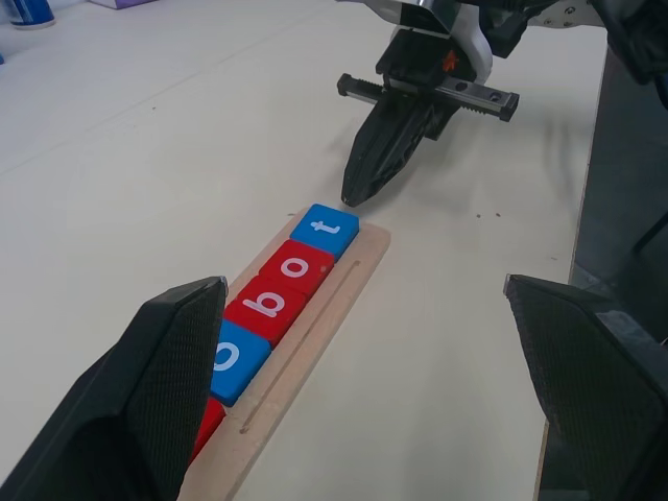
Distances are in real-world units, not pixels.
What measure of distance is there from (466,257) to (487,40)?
0.140 meters

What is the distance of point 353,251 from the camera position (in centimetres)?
24.4

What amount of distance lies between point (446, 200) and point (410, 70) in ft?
0.294

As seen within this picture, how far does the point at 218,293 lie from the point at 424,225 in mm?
192

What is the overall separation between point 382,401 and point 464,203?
16.0 cm

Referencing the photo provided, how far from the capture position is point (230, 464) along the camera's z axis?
16.0cm

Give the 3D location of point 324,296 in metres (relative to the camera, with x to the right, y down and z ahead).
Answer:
(-0.008, 0.023, 0.217)

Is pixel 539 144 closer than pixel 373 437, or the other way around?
pixel 373 437

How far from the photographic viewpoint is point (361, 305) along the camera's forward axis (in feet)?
0.735

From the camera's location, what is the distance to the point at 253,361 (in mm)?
181

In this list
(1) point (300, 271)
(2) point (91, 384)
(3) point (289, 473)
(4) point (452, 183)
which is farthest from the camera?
(4) point (452, 183)

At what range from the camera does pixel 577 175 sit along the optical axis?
304 mm

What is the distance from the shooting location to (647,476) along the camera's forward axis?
0.062 m

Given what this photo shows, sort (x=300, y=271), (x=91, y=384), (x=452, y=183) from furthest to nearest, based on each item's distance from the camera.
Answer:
(x=452, y=183) → (x=300, y=271) → (x=91, y=384)

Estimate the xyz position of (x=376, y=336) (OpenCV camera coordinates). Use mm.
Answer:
(19, 43, 209)

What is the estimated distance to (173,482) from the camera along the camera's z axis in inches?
2.77

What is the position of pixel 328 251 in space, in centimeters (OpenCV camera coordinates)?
(-0.6, 0.0, 23.0)

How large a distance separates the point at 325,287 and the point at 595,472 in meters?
0.160

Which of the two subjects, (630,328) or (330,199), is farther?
(330,199)

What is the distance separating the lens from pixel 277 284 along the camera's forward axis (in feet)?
0.695

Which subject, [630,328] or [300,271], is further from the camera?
[300,271]

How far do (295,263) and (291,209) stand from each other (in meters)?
0.072

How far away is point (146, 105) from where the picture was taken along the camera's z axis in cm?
41.8
